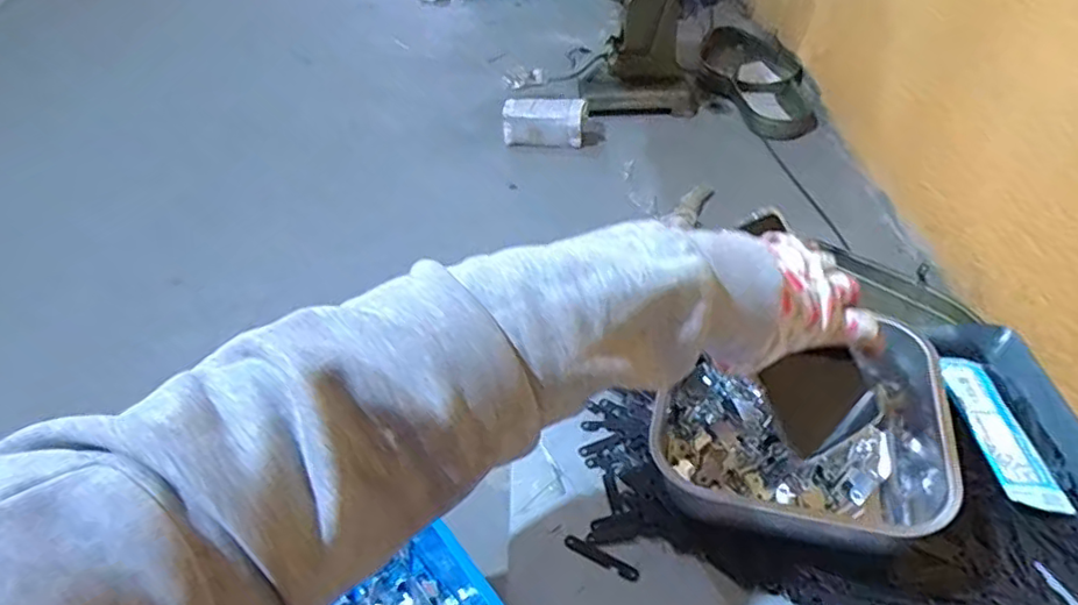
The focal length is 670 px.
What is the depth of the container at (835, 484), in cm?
45.8
